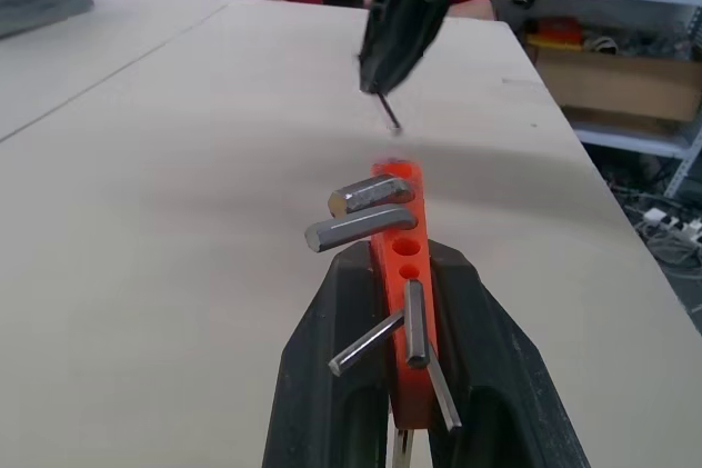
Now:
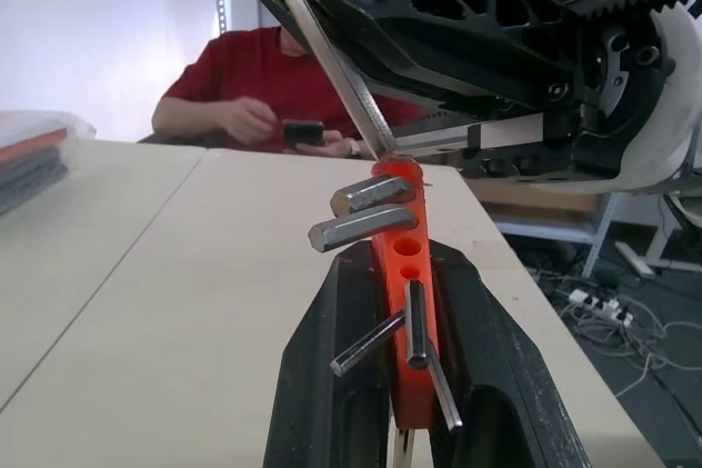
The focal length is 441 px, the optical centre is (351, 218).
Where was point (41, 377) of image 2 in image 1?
[14, 138]
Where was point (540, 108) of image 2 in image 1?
moved
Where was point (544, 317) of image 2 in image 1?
[565, 148]
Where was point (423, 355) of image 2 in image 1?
on the gripper
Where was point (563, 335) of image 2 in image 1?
[582, 164]
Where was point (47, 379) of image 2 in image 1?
[18, 140]
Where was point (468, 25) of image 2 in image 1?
moved
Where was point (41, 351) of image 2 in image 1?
[20, 122]
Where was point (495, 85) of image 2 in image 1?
moved
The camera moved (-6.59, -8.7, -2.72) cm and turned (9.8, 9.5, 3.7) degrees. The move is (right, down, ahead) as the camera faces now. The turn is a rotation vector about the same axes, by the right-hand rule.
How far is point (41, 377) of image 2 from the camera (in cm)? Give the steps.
Match in image 1: (14, 138)
Lens distortion: small
Without the rotation = (14, 138) rotated by (-9.8, -9.5, -3.7) degrees = (-117, 235)
Shift in x = -117 − 41 = -158 px
Pixels from centre = -117 − 351 = -468 px
Depth = (focal length × move right − pixels from centre × move ahead) / shift = (441 × (-6.59) − (-468) × (-2.72)) / (-158) = (-2906.19 − 1272.96) / (-158) = -4179.15 / (-158) = 26.5 cm
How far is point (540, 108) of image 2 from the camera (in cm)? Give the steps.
Match in image 1: it moved, so can't triangulate
Depth ≈ 9.9 cm
